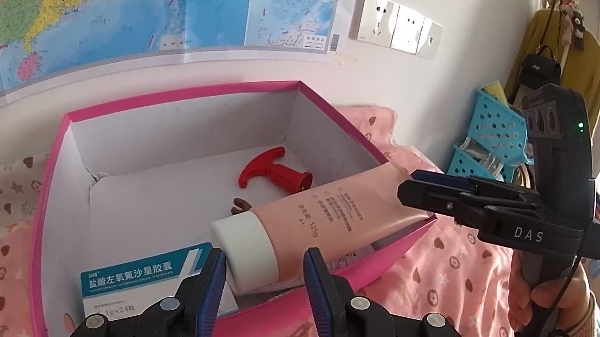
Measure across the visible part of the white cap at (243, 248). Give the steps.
Actual size ~ 3.9 cm
Opposite edges: (231, 216), (259, 287)
Size in the image = sqrt((259 - 231)**2 + (287 - 216)**2) = 76 px
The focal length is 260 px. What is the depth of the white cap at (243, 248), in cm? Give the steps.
Distance = focal length * actual size / size in the image = 260 * 3.9 / 76 = 13.3 cm
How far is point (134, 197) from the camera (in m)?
0.28
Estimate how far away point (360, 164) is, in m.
0.26
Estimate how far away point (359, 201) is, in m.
0.16
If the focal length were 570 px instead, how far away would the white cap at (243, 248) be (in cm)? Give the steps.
Distance = focal length * actual size / size in the image = 570 * 3.9 / 76 = 29.2 cm
